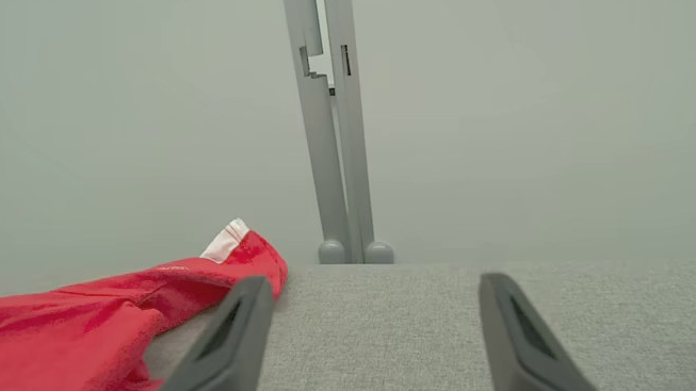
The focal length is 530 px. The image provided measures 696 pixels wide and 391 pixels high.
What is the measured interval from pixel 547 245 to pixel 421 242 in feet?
0.549

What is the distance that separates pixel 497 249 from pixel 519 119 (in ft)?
0.587

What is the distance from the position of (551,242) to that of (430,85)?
26.4 cm

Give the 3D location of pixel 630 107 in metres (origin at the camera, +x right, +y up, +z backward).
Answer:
(0.327, 0.102, -0.614)

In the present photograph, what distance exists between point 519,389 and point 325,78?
625 mm

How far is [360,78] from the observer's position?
2.172ft

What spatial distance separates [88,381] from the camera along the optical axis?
9.87 inches

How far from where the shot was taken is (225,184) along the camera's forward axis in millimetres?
761

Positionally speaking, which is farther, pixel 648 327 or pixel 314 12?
pixel 314 12

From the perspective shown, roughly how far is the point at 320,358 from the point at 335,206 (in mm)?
442

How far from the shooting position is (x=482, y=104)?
646 mm

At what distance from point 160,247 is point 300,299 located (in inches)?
19.98

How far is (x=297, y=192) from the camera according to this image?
0.746m

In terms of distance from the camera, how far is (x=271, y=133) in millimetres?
720

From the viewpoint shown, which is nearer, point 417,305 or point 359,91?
point 417,305

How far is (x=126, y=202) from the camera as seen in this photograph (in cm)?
80.1

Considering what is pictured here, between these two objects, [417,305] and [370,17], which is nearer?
[417,305]

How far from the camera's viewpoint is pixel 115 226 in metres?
0.820

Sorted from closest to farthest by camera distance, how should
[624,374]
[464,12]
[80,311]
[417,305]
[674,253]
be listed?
[624,374] → [80,311] → [417,305] → [464,12] → [674,253]

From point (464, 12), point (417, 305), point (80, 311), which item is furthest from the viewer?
point (464, 12)

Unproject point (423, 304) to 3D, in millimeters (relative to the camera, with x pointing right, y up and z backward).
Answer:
(53, -76, -360)

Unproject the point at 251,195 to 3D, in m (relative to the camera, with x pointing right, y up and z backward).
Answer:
(-0.138, -0.002, -0.761)

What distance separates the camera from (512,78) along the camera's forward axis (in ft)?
2.060
